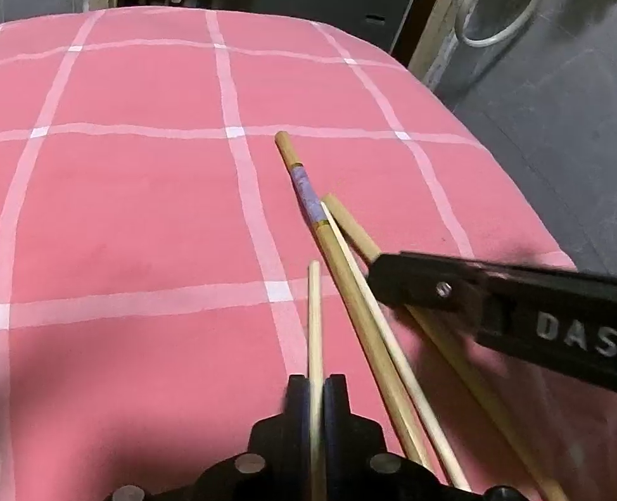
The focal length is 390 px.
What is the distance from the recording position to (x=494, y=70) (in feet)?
2.544

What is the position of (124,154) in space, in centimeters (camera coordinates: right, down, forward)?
(-8.7, -4.8, 16.8)

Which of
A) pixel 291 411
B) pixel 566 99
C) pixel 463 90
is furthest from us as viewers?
pixel 463 90

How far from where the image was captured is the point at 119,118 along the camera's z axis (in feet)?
0.598

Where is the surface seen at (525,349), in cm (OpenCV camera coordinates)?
(4.8, 2.1, 7.4)

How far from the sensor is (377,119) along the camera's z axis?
248 millimetres

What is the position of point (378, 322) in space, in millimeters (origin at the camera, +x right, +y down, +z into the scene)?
(26, 27, 142)

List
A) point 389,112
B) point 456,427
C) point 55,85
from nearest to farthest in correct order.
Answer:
point 456,427, point 55,85, point 389,112

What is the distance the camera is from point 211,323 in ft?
0.429

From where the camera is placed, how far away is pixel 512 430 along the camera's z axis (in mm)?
125

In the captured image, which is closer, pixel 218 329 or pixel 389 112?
pixel 218 329

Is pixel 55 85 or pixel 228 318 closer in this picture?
pixel 228 318

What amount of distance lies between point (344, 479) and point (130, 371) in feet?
0.253

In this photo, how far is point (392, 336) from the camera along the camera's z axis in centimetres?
14.0

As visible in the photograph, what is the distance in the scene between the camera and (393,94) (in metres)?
0.279

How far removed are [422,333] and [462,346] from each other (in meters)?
0.020

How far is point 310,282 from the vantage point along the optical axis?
0.153 meters

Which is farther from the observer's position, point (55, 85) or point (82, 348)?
point (55, 85)

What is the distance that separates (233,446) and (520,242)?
202 millimetres

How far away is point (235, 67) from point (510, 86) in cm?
75.0

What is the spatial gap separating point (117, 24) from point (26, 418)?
297 mm

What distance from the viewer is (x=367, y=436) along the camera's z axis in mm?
86

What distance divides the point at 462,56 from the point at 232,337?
922 millimetres
